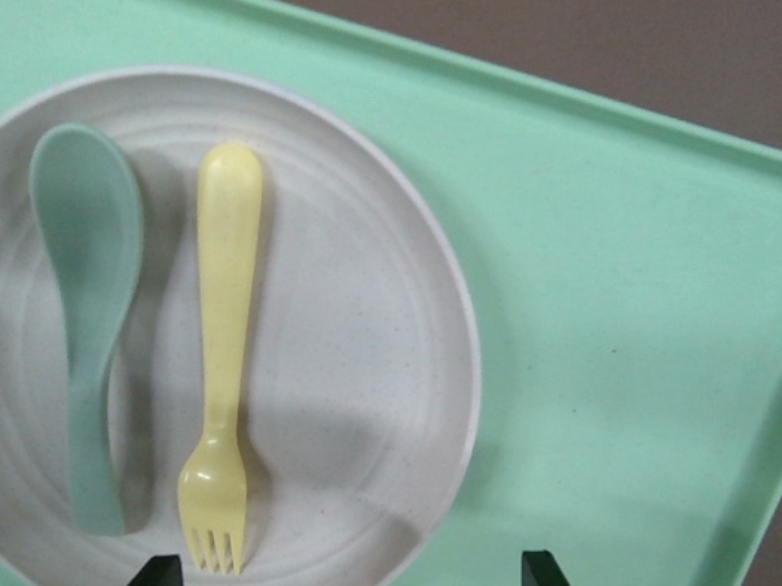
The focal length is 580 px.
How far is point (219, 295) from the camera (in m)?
0.199
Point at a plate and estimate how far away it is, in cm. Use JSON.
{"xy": [344, 369], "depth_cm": 21.1}
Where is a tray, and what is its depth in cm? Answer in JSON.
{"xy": [628, 292], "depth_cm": 20.2}
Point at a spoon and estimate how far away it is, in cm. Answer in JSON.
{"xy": [91, 323], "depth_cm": 20.1}
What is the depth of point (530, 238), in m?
0.200
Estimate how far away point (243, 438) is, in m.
0.216
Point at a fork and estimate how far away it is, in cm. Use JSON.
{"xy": [225, 369], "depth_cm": 20.5}
